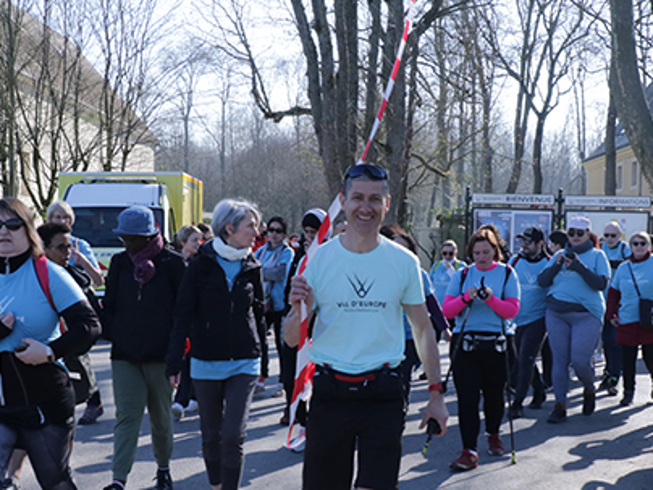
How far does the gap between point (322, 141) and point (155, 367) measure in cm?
1229

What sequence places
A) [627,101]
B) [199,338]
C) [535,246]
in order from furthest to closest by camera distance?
[627,101] → [535,246] → [199,338]

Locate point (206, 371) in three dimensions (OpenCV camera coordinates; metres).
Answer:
(-0.70, 0.74, 5.62)

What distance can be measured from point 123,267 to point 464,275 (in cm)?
276

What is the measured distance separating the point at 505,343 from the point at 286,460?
1.91 metres

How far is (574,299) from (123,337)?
14.9ft

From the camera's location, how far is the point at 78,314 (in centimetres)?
458

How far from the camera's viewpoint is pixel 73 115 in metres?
31.3

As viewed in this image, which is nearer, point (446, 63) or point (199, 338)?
point (199, 338)

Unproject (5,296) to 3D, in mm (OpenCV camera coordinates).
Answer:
(-1458, 240, 4474)

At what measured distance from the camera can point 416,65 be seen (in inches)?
882

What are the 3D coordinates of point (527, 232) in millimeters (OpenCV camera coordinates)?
(1892, -119, 8982)

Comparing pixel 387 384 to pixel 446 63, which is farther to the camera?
pixel 446 63

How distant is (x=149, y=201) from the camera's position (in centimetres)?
1746

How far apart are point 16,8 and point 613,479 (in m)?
24.2

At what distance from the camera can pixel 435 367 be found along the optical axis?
4.00 meters

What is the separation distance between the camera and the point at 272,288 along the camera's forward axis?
996 centimetres

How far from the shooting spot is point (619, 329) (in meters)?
9.98

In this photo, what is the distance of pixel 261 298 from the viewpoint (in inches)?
245

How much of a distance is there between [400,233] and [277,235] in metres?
2.22

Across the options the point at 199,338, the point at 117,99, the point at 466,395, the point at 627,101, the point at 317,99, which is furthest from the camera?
the point at 117,99

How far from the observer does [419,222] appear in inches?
2435

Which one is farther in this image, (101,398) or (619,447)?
(101,398)
